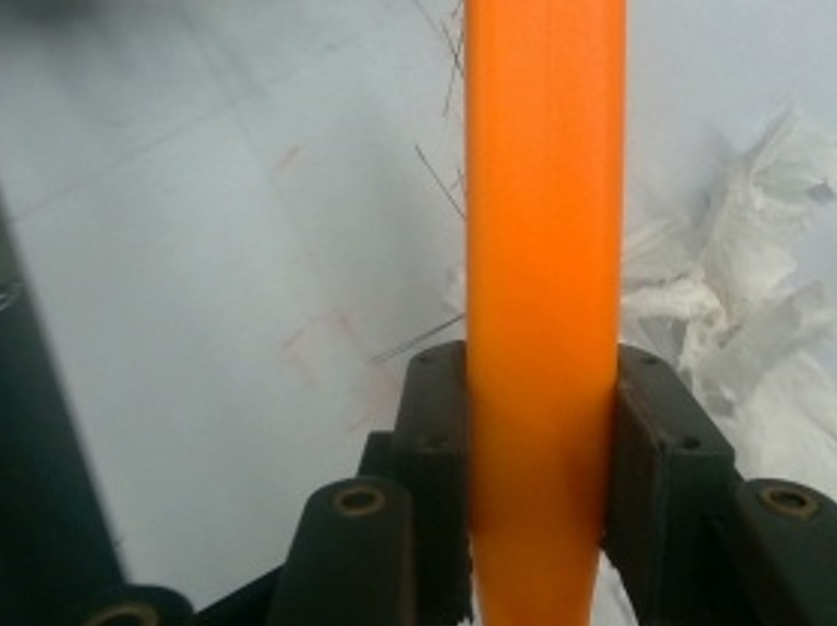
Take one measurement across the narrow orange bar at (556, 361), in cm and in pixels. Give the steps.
Physical size ≈ 2.0 cm
Edges: (471, 361), (615, 361)
Apparent size = 615 - 471 = 144 px
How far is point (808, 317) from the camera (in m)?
0.225
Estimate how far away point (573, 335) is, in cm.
8.8
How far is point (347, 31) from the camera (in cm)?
28.5
